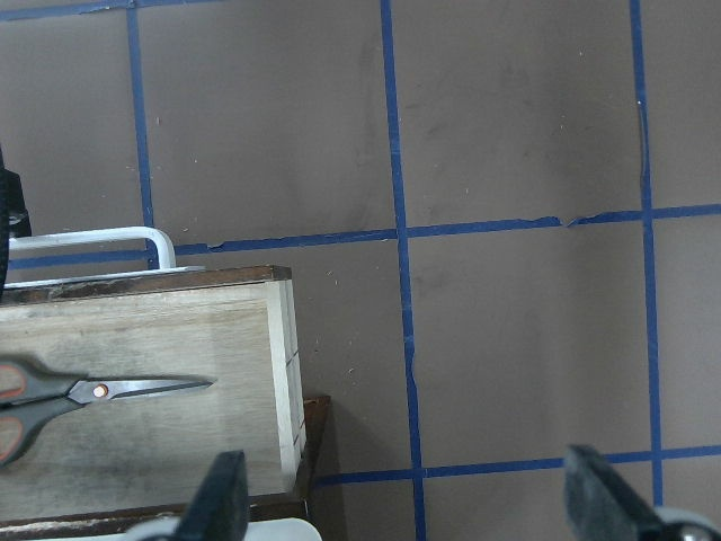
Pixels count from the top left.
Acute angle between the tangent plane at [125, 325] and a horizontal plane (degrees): 6°
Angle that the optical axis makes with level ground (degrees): 87°
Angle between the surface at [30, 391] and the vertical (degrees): 77°
